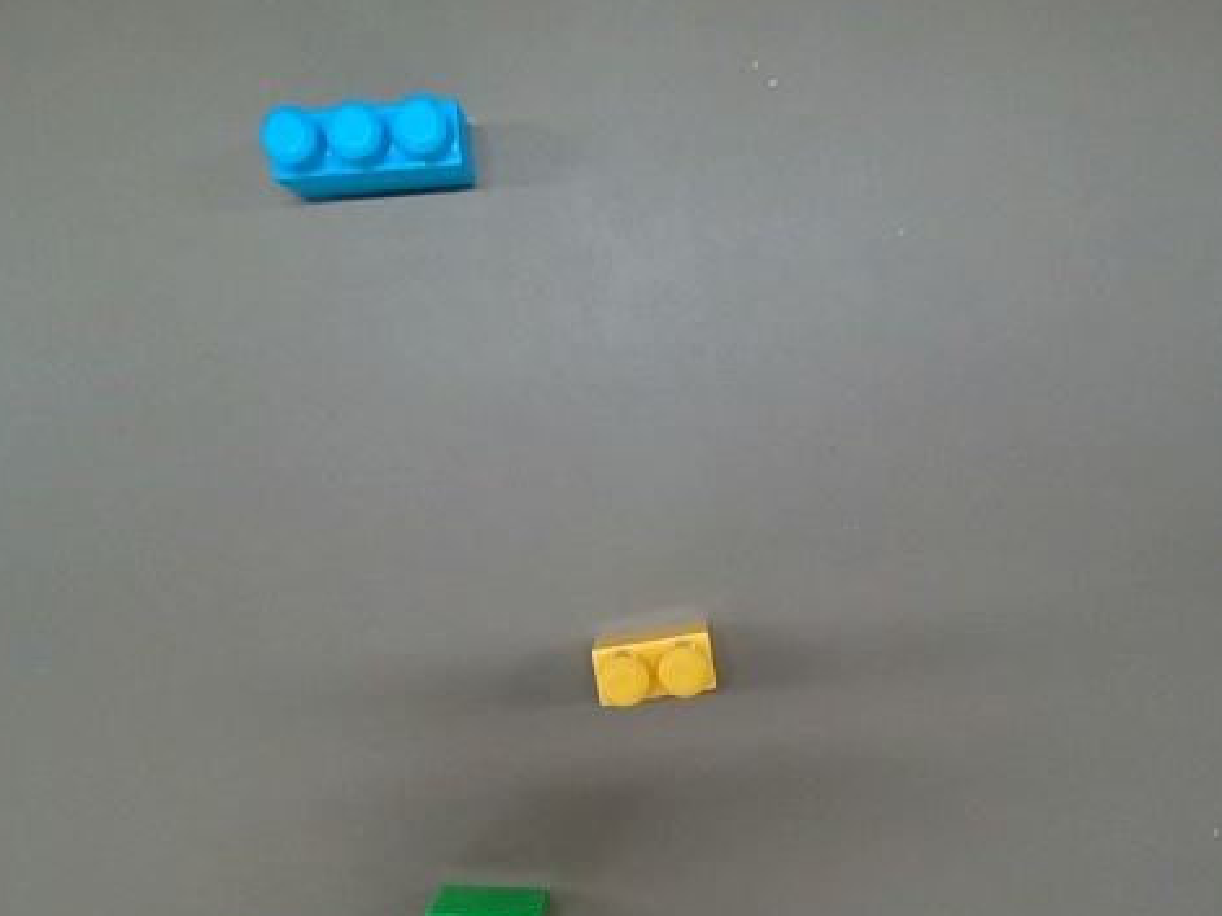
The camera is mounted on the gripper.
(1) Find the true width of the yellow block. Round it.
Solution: 3 cm
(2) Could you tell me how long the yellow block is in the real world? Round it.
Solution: 6 cm
